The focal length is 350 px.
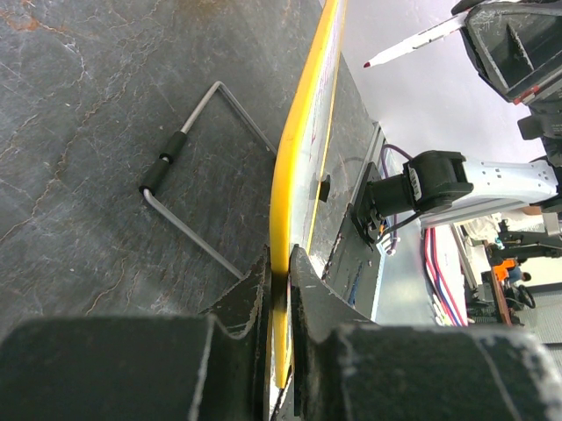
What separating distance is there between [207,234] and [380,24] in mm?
647

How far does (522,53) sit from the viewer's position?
0.267 meters

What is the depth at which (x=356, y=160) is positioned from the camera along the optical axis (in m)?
0.606

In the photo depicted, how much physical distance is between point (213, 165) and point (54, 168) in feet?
0.404

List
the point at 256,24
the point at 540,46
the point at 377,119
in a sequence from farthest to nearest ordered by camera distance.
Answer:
the point at 377,119 → the point at 256,24 → the point at 540,46

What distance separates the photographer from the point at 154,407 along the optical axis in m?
0.029

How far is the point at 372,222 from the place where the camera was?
1.793ft

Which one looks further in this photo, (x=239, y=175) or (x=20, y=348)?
(x=239, y=175)

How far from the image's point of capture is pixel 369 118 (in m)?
0.766

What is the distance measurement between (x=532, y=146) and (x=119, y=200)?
33.39 inches

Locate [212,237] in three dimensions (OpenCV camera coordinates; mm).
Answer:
(-55, 19, 259)

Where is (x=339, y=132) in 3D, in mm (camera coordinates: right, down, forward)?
(88, -130, 570)

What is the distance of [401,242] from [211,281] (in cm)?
54.6

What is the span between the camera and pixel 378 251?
559 mm

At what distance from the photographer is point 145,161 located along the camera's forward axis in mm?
225

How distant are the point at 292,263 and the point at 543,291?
453.0 centimetres

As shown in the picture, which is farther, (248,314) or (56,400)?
(248,314)

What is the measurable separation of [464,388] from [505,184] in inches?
23.46

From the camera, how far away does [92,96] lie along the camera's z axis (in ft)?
0.670

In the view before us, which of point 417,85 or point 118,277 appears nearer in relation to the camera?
point 118,277

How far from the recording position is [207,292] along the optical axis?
240mm

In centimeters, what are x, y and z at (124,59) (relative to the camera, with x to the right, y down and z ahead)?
(-11.0, -10.3, 23.2)

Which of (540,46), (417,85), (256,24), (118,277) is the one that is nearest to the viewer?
(118,277)
